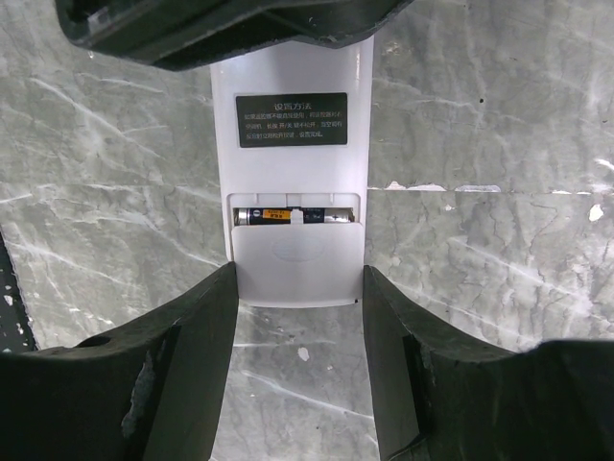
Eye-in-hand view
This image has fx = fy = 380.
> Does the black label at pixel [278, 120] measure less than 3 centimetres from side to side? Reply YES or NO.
YES
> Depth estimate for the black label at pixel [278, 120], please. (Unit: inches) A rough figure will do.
I'd estimate 5 inches.
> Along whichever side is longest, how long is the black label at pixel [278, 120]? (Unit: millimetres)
My estimate is 37 millimetres.
